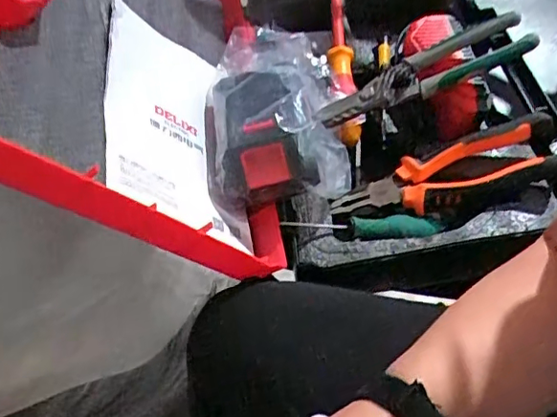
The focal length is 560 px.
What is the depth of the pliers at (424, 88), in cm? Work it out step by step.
Edge pixels: (324, 126), (531, 33)
Real size across the line of sight ≈ 19.9 cm
Apparent size = √((531 − 324)² + (126 − 33)²) = 227 px
Distance from the camera = focal length × real size ÷ apparent size = 560 × 19.9 ÷ 227 = 49.1 cm
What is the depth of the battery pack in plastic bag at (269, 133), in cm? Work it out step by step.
Edge pixels: (240, 27), (239, 215)
Real size across the line of sight ≈ 16.4 cm
Apparent size = √((240 − 239)² + (215 − 27)²) = 188 px
Distance from the camera = focal length × real size ÷ apparent size = 560 × 16.4 ÷ 188 = 48.9 cm
